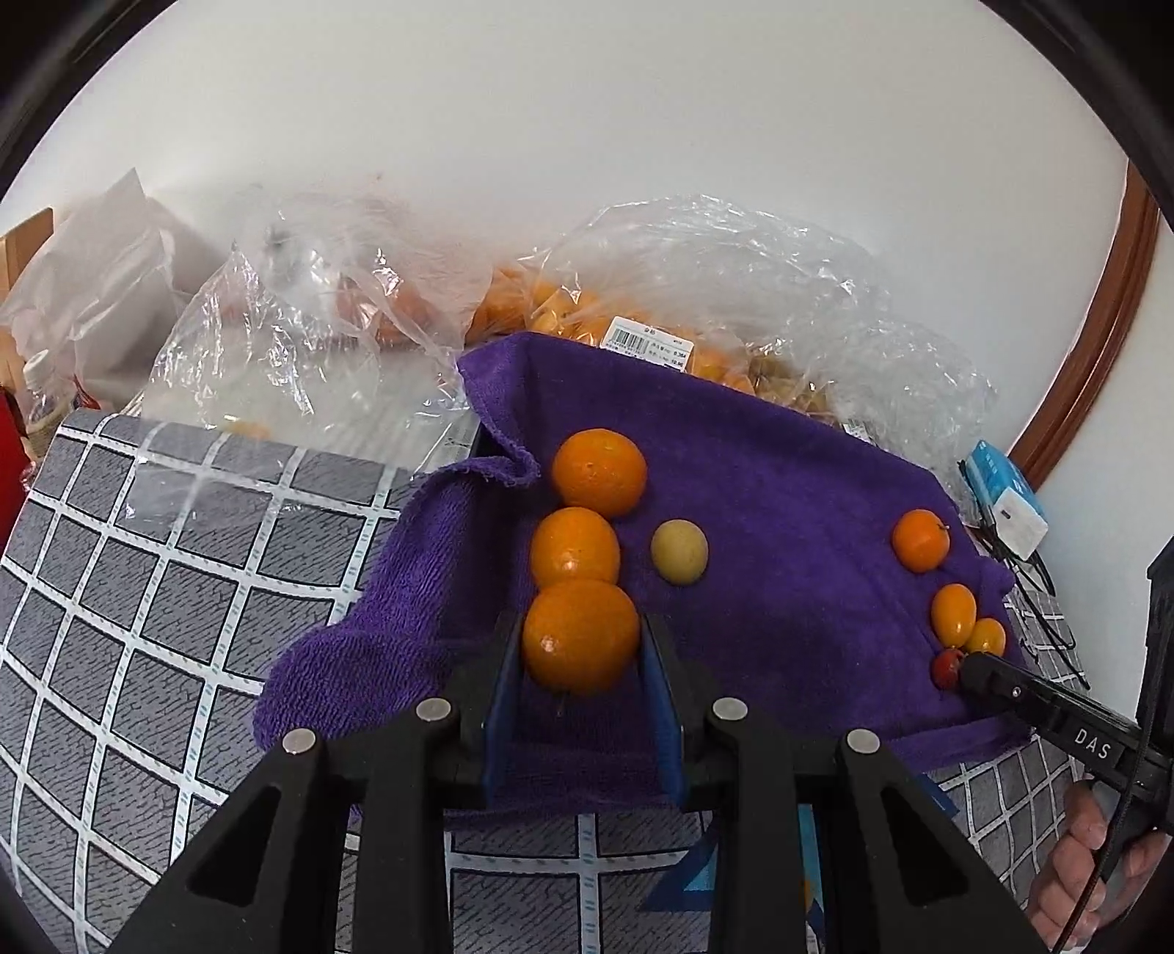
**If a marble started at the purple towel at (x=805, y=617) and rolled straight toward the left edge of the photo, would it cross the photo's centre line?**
Yes.

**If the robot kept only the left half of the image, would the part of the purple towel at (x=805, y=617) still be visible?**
No.

